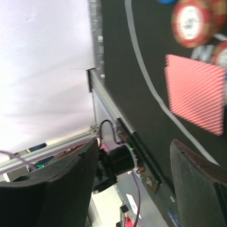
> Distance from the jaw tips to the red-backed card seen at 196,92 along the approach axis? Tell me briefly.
0.073 meters or so.
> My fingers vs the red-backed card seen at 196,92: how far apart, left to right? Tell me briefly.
Probably 0.067 meters right.
